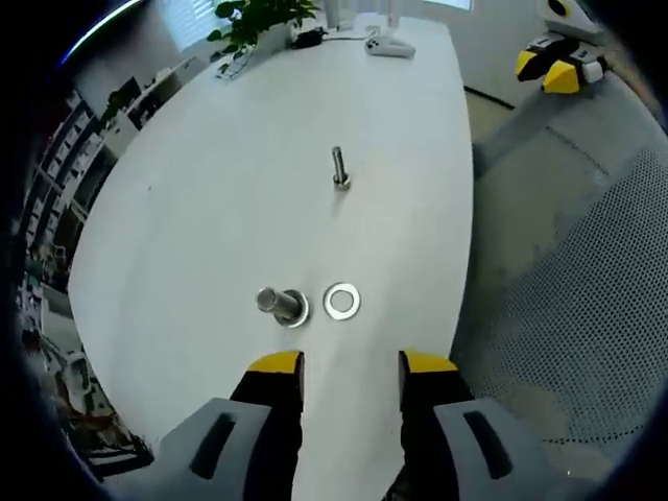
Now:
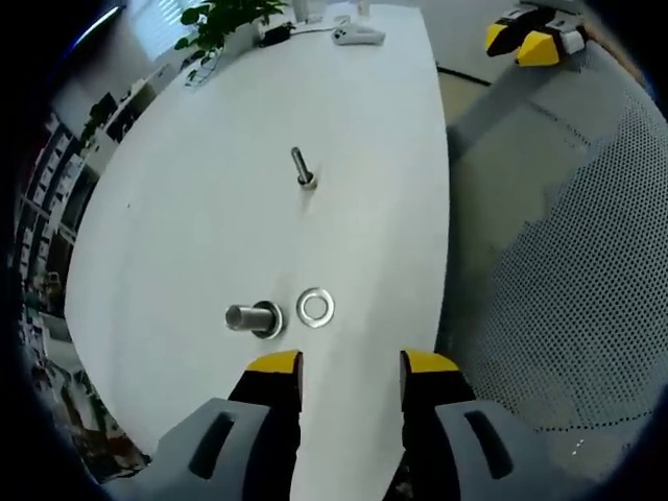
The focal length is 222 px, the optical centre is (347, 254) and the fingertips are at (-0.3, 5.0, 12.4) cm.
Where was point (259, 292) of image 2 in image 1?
[286, 281]
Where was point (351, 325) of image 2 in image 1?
[374, 321]
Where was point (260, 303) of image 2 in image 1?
[288, 291]
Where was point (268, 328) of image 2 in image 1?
[293, 316]
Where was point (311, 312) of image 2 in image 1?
[337, 305]
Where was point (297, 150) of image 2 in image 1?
[339, 150]
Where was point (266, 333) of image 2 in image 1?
[291, 321]
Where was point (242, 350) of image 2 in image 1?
[262, 338]
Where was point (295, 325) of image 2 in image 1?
[320, 316]
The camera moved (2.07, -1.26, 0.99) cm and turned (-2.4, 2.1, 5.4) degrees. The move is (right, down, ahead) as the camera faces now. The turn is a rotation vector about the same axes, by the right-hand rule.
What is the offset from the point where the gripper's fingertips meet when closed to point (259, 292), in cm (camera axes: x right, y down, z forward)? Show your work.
In image 1: (286, 281)
Lens distortion: too large to triangulate
Depth ≈ 21.6 cm
Right of the camera ≈ -9.2 cm
Down from the camera ≈ 4.0 cm
From the fingertips = (right, down, depth) - fingertips = (-9.2, 4.0, 21.6) - (-0.3, 5.0, 12.4) = (-8.9, -1.0, 9.2) cm
Between the fingers? no
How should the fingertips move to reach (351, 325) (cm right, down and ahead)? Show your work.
In image 1: (374, 321)
Lens distortion: too large to triangulate
Depth ≈ 19.9 cm
Right of the camera = (x - centre x) * depth / focal length = (351 - 347) * 19.9 / 222 = 0.4 cm
Down from the camera = (y - centre y) * depth / focal length = (325 - 254) * 19.9 / 222 = 6.4 cm
From the fingertips = (right, down, depth) - fingertips = (0.4, 6.4, 19.9) - (-0.3, 5.0, 12.4) = (0.7, 1.4, 7.5) cm
Between the fingers? no
